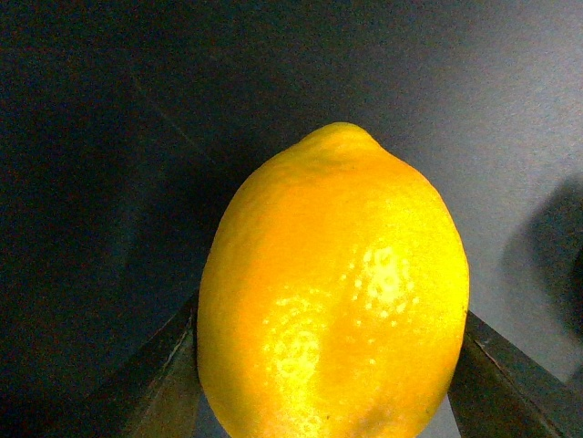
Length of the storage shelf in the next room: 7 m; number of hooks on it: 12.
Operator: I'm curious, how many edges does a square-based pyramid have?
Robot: Eight edges
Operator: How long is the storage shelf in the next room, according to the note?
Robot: 7 m
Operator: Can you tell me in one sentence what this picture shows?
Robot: It shows a close-up of a shiny, yellow-orange, lemon-shaped object against a dark surface, with dark gripper parts at the bottom edge.
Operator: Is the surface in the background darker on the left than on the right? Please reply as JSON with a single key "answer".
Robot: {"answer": "yes"}
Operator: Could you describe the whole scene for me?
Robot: A glossy yellow-orange object with a small rounded tip fills much of the lower middle of the view, with bright reflections on its skin. Behind it is a plain, dark surface that turns greyer toward the right. Dark, ridged gripper parts show on both sides near the bottom, and there is a dark shape at the right edge.
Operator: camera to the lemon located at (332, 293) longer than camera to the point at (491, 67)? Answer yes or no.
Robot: no
